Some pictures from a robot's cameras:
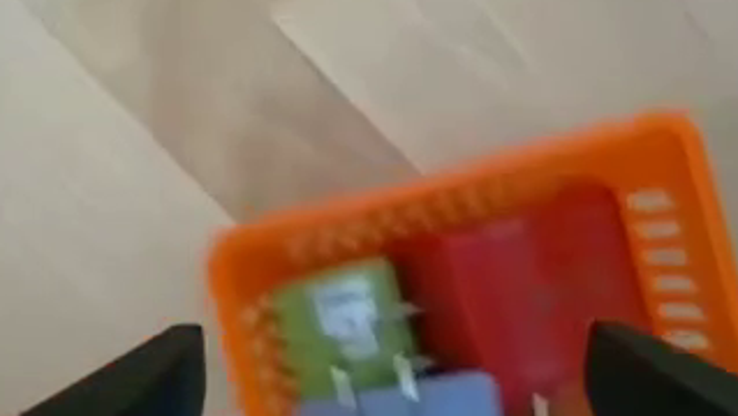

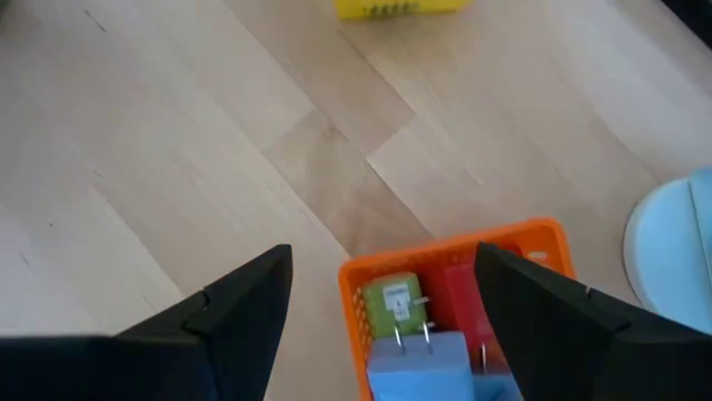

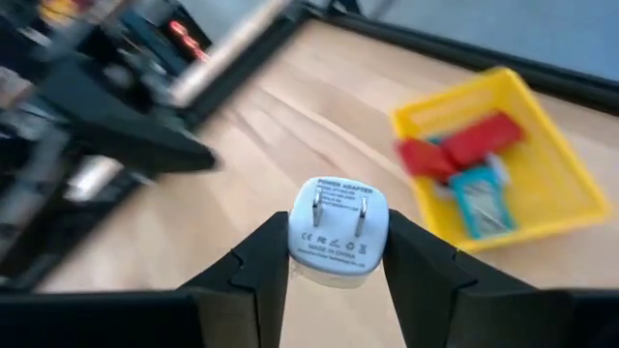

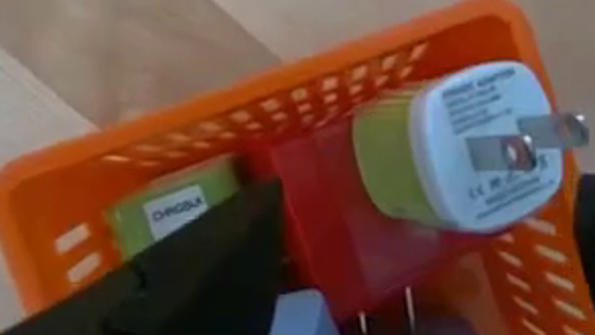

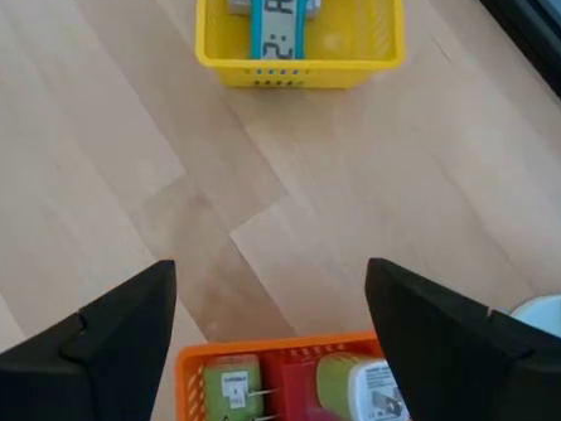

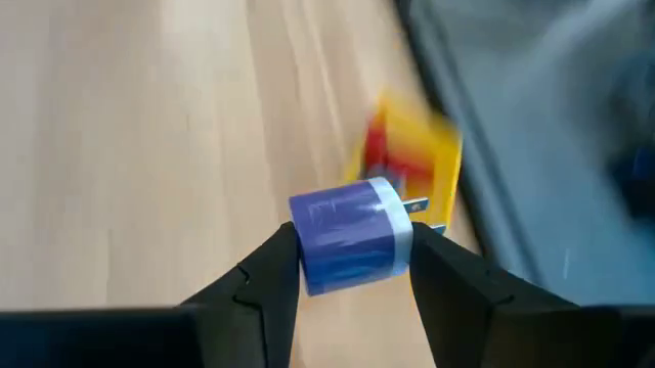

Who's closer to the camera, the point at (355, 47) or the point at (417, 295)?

point at (417, 295)

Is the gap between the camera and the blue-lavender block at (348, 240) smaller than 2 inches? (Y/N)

N

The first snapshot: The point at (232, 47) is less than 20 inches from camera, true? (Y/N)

Y

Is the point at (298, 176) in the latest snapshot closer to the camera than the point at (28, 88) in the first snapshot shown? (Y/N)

N

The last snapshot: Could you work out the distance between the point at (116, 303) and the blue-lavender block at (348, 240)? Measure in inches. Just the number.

9.3

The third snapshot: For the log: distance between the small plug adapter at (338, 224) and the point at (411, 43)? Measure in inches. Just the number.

15.7

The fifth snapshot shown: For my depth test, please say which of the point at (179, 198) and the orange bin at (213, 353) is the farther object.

point at (179, 198)

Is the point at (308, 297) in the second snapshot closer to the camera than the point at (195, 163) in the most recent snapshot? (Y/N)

Y

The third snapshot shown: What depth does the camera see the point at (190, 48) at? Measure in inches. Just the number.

85.9

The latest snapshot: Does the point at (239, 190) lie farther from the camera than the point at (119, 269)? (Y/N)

Y

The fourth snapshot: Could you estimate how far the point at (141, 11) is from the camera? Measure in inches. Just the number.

7.3

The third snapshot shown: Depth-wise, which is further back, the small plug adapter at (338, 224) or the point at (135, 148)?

point at (135, 148)

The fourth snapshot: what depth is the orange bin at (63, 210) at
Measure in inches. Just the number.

5.9

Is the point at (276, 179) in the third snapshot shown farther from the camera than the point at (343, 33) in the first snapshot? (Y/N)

Y

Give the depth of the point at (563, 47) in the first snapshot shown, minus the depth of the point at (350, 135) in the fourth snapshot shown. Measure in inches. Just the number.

3.1

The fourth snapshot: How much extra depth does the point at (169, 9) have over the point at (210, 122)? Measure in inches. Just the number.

1.9

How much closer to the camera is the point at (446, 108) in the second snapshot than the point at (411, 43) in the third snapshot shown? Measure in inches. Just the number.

7.0

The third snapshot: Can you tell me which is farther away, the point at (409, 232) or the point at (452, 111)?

point at (452, 111)

